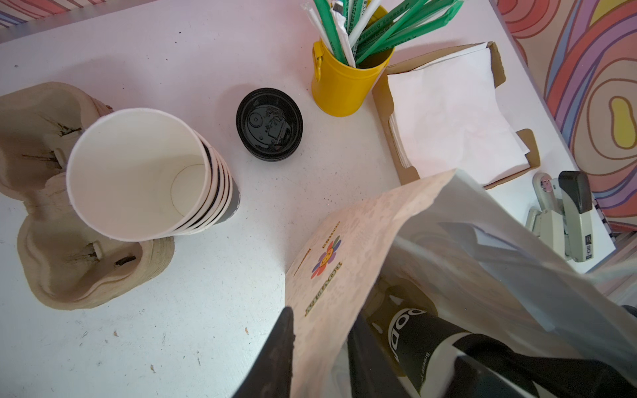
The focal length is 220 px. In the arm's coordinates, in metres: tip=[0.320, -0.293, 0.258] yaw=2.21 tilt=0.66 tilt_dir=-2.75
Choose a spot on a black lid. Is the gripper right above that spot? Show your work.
Black lid: pixel (268, 113)
Going straight down, the gripper lands at: (289, 261)
Offset right in the picture ≈ -0.035 m
Offset up in the picture ≈ 0.199 m
Picture right, in the arm's axes = (cos(yaw), sin(yaw)) = (cos(2.21), sin(2.21)) = (-0.597, 0.803)
Picture up, in the arm's axes = (-sin(yaw), cos(yaw)) = (-0.803, -0.597)
Move = offset right · picture right + offset up · picture up = -0.035 · (-0.597, 0.803) + 0.199 · (-0.803, -0.597) = (-0.139, -0.147) m
Target = tip + move = (0.320, -0.293) + (-0.139, -0.147) = (0.181, -0.440) m
Distance to move = √((-0.139)² + (-0.147)²) = 0.202 m
Lined up (within 0.02 m)? 0.202 ≥ 0.02, so no
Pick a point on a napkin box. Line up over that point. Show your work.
Napkin box: pixel (408, 174)
Going straight down, the gripper lands at: (289, 261)
Offset right in the picture ≈ 0.179 m
Offset up in the picture ≈ 0.122 m
Picture right, in the arm's axes = (cos(yaw), sin(yaw)) = (cos(2.21), sin(2.21)) = (-0.597, 0.803)
Picture up, in the arm's axes = (-sin(yaw), cos(yaw)) = (-0.803, -0.597)
Move = offset right · picture right + offset up · picture up = 0.179 · (-0.597, 0.803) + 0.122 · (-0.803, -0.597) = (-0.205, 0.071) m
Target = tip + move = (0.320, -0.293) + (-0.205, 0.071) = (0.115, -0.222) m
Distance to move = √((-0.205)² + 0.071²) = 0.217 m
Lined up to begin with (within 0.02 m)? 0.217 ≥ 0.02, so no
